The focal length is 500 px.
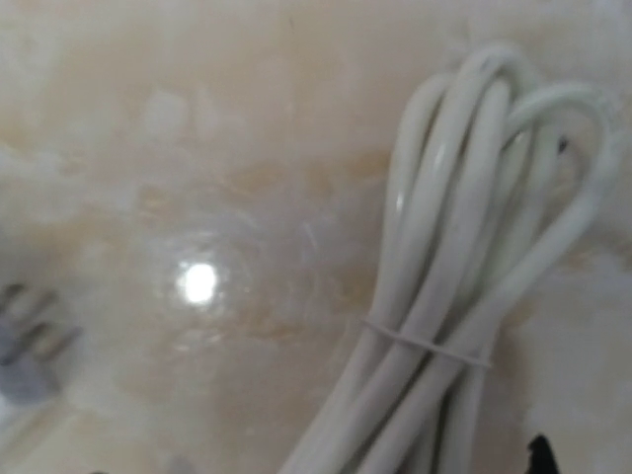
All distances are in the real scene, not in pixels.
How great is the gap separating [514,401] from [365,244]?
0.191 ft

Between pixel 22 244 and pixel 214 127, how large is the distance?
65 mm

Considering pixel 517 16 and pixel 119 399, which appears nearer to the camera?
pixel 119 399

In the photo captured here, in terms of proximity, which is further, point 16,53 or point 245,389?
point 16,53

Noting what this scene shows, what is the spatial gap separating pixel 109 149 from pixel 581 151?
0.14 m

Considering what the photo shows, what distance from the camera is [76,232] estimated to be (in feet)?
0.44

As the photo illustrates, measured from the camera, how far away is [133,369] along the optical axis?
0.414 feet

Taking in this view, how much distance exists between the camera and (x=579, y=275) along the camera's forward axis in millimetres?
132

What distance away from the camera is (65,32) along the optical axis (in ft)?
0.49

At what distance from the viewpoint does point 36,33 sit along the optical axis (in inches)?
5.83

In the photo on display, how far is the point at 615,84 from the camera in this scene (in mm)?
145

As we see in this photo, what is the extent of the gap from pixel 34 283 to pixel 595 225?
16.2cm

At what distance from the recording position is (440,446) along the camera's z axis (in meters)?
0.11

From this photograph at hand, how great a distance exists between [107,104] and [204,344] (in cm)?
7.7

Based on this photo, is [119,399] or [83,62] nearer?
[119,399]

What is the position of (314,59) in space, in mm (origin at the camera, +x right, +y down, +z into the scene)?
(1, -53, 145)

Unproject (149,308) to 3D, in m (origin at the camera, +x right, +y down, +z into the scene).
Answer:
(-0.043, 0.019, 0.130)

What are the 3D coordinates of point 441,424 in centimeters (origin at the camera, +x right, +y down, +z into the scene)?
(3.1, 4.4, 11.2)

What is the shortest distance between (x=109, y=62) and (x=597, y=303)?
0.531 ft

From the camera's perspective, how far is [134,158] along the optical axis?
0.455 ft

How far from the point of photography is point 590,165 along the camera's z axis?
13.9cm
